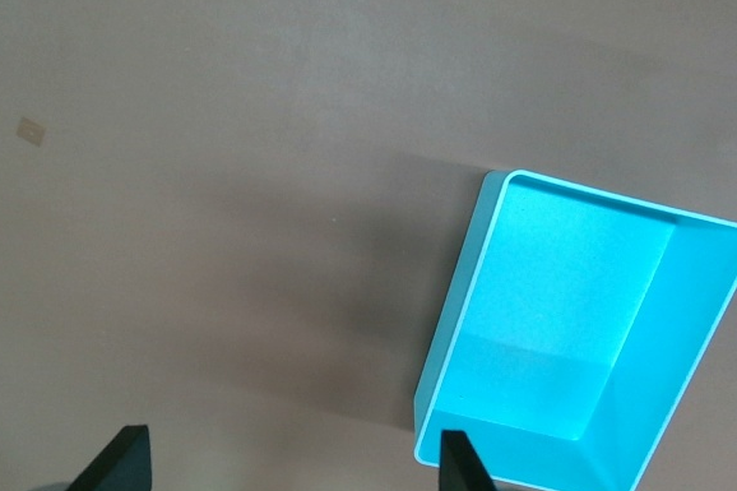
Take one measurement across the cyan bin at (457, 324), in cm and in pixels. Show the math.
Real span ≈ 32.7 cm
Opposite edges: (539, 489), (611, 194)
Span in the image = √((611 − 539)² + (489 − 194)²) = 304 px
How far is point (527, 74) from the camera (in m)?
0.508
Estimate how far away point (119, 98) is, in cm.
53.3
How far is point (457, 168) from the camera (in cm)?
53.7
